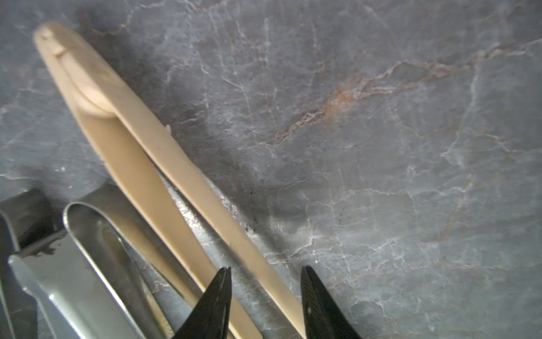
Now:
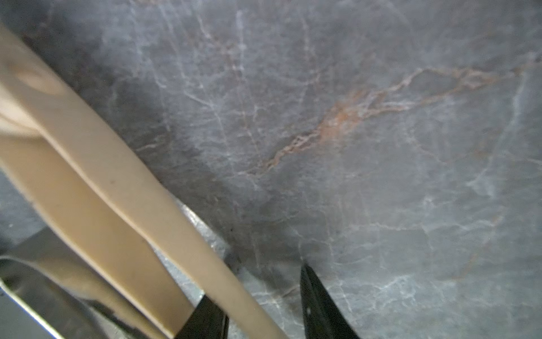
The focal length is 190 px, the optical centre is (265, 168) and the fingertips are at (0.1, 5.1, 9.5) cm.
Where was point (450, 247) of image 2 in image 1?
[431, 210]
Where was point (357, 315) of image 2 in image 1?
[355, 276]
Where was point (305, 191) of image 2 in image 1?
[312, 159]
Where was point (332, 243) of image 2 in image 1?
[333, 205]
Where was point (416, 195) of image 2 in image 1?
[401, 164]
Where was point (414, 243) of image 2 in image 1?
[401, 207]
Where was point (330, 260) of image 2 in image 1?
[332, 222]
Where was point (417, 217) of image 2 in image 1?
[403, 183]
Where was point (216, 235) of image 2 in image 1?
[238, 198]
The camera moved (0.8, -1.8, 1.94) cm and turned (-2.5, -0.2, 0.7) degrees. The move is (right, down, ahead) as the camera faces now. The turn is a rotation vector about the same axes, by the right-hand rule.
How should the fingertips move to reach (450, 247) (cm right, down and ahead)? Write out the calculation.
Same point in image 1: (431, 210)
Lens distortion: small
Without the rotation = (431, 210) rotated by (2.5, 0.2, -0.7) degrees = (431, 199)
Parallax in y = 199 − 247 = -48 px
Pixels from centre = 199 − 168 = 31 px
Depth = (focal length × move down − pixels from centre × move ahead) / parallax = (190 × (-1.8) − 31 × 1.94) / (-48) = (-342 − 60.14) / (-48) = -402.14 / (-48) = 8.4 cm
Right of the camera ≈ 8.2 cm
Down from the camera ≈ 3.2 cm
Offset = (right, down, depth) − fingertips = (8.2, 3.2, 8.4) − (0.1, 5.1, 9.5) = (8.1, -1.9, -1.1) cm
Is that point where the fingertips would close? no
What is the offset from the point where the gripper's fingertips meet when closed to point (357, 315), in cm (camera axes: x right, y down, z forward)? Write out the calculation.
Same point in image 1: (355, 276)
Lens distortion: small
Without the rotation = (355, 276) rotated by (2.5, 0.2, -0.7) degrees = (355, 264)
Parallax in y = 264 − 315 = -51 px
Pixels from centre = 264 − 168 = 96 px
Depth = (focal length × move down − pixels from centre × move ahead) / parallax = (190 × (-1.8) − 96 × 1.94) / (-51) = (-342 − 186.24) / (-51) = -528.24 / (-51) = 10.4 cm
Right of the camera ≈ 5.1 cm
Down from the camera ≈ 7.5 cm
Offset = (right, down, depth) − fingertips = (5.1, 7.5, 10.4) − (0.1, 5.1, 9.5) = (5.0, 2.4, 0.9) cm
Is that point where the fingertips would close? no
